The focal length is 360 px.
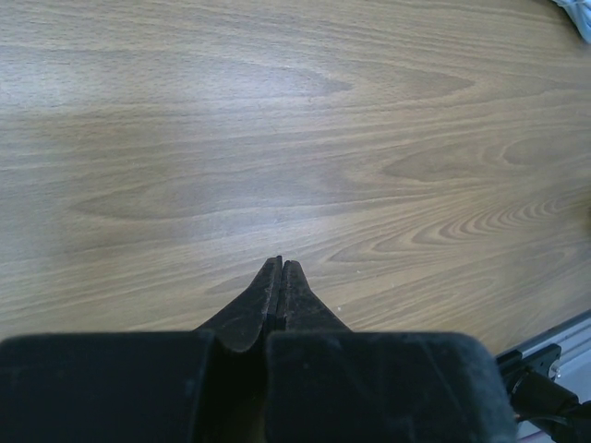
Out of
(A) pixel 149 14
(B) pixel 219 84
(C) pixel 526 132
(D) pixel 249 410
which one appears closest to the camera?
(D) pixel 249 410

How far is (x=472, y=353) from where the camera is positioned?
0.033 m

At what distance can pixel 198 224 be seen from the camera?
230 mm

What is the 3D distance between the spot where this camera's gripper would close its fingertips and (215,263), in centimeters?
10.6

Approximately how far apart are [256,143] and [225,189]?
0.118ft

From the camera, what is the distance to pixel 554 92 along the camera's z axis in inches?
15.01

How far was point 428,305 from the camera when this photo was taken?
36.7cm

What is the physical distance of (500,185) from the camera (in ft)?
1.233

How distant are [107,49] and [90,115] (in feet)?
0.115

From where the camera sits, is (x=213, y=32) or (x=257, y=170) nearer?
(x=213, y=32)

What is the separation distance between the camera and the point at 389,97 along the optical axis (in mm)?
277

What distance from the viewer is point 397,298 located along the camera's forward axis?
341 mm

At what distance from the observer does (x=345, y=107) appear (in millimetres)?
261

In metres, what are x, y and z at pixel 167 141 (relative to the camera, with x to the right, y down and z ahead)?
(-0.076, -0.049, 0.209)

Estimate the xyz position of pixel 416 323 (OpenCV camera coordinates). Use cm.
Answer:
(11.9, 9.8, 36.4)

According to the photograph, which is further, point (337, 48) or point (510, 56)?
point (510, 56)

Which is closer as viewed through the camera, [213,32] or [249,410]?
[249,410]

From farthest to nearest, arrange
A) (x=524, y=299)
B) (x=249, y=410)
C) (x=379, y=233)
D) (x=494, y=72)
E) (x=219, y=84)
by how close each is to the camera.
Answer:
(x=524, y=299) → (x=494, y=72) → (x=379, y=233) → (x=219, y=84) → (x=249, y=410)

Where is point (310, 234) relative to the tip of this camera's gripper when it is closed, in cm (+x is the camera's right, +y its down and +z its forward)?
(1.5, -1.0, 12.5)

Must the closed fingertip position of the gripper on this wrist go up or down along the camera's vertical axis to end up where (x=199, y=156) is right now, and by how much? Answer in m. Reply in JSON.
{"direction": "up", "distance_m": 0.059}

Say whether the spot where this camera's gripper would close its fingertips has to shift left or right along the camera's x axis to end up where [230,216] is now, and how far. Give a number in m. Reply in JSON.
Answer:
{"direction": "left", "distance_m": 0.039}

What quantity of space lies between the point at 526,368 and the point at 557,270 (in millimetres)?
140

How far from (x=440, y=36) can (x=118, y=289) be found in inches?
11.88

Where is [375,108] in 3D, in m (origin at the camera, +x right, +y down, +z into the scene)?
(0.059, -0.090, 0.274)

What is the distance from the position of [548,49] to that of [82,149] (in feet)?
1.387

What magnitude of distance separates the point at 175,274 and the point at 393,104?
0.205 m

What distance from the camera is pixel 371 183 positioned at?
290mm
